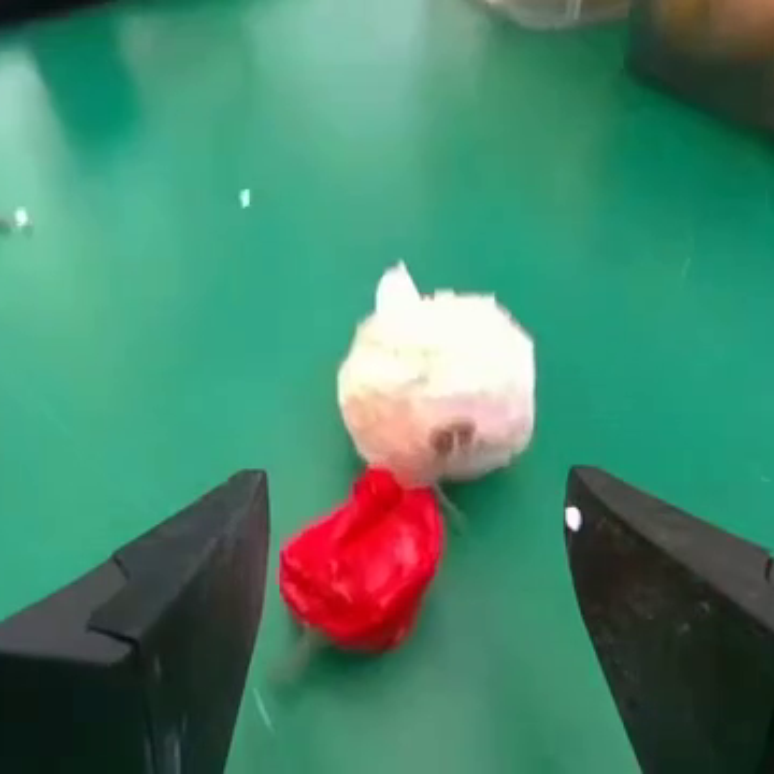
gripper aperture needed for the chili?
About 2.6 cm, judging by the image.
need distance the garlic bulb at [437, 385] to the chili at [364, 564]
Around 3.9 cm.
